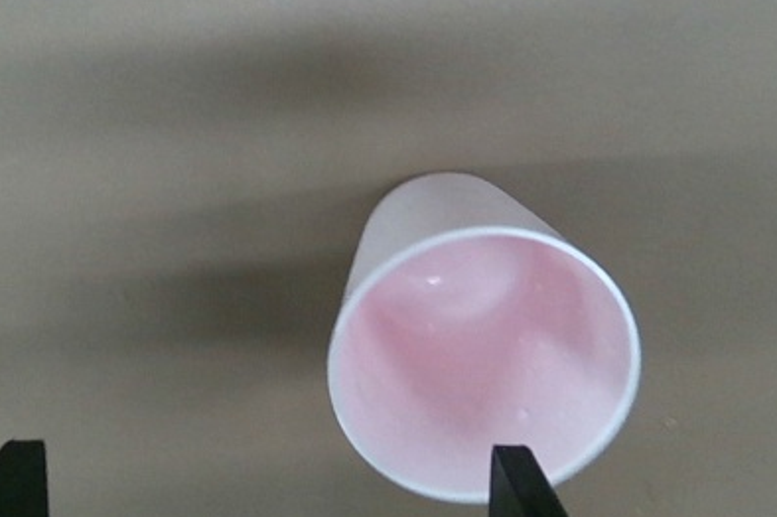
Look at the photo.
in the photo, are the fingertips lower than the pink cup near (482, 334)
yes
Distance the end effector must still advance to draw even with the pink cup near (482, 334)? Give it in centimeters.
9.1
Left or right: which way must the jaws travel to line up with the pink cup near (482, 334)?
right
